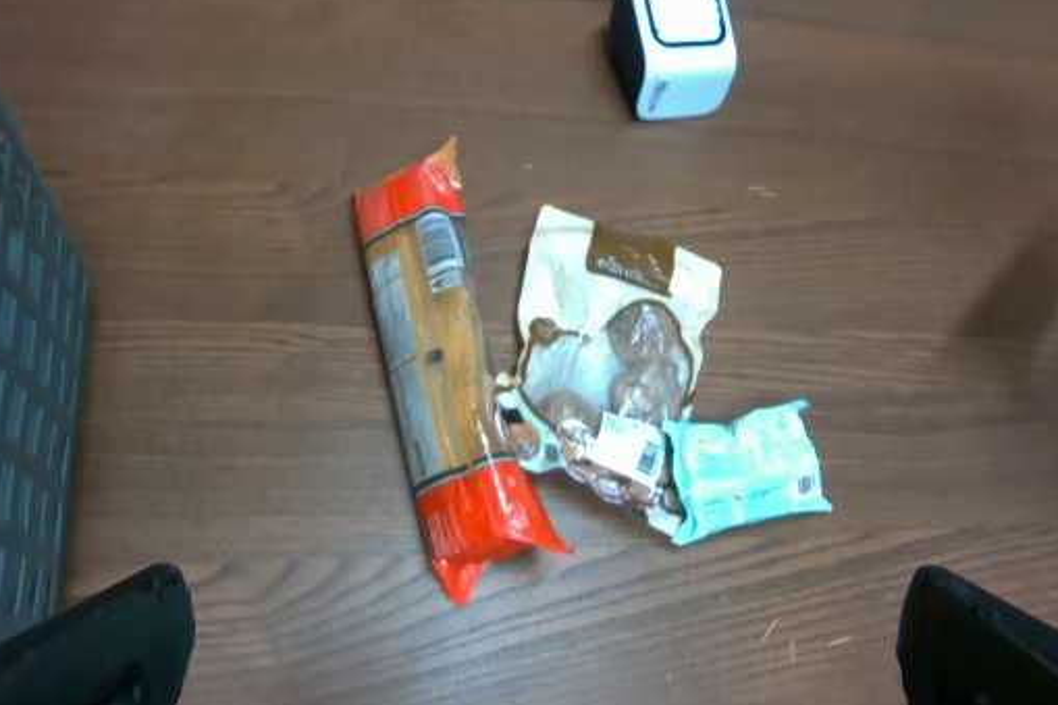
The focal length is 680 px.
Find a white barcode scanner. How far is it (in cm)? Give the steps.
Position in the image: (672, 40)
Opposite edges: (610, 54), (736, 54)
Size in pixels = 736 − 610 = 126 px
Real size ≈ 11.4 cm
Distance from the camera = focal length × real size / size in pixels = 680 × 11.4 / 126 = 61.5 cm
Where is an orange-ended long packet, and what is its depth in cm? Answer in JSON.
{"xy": [479, 504], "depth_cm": 38.9}
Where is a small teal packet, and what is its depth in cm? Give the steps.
Position in the image: (747, 473)
Opposite edges: (731, 425), (753, 523)
Size in pixels = √((753 − 731)² + (523 − 425)²) = 100 px
Real size ≈ 6.7 cm
Distance from the camera = focal length × real size / size in pixels = 680 × 6.7 / 100 = 45.6 cm
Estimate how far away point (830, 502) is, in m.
0.49
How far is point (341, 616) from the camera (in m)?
0.40
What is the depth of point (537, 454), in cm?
42.6
